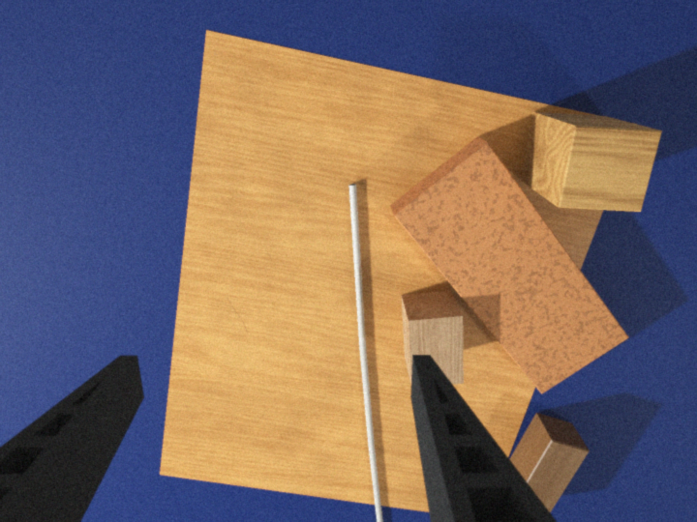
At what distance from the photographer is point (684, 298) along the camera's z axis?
42.4cm

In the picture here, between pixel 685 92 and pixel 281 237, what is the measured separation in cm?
29.1

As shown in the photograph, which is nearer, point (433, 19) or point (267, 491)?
point (433, 19)

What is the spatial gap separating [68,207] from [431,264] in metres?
0.261

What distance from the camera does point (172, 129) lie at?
36.8cm

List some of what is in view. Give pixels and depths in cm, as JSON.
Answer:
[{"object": "block", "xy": [434, 332], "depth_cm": 38.0}, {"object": "box", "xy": [508, 265], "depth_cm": 38.0}]

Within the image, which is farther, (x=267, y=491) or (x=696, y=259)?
(x=267, y=491)

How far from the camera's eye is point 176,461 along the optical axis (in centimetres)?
46.7

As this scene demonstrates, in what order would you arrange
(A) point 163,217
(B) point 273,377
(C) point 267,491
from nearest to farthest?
(A) point 163,217 → (B) point 273,377 → (C) point 267,491

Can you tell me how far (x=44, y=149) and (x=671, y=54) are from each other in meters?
0.419

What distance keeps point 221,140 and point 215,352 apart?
164 mm

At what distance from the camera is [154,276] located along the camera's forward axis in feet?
1.333

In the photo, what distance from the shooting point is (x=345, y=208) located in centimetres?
39.0

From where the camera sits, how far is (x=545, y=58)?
0.358 metres

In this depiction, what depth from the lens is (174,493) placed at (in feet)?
1.576

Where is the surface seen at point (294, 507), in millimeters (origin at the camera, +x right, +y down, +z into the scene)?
(-48, 219, 490)

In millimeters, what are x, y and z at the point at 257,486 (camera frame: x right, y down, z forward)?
(-79, 196, 479)

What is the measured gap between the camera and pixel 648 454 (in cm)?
47.8
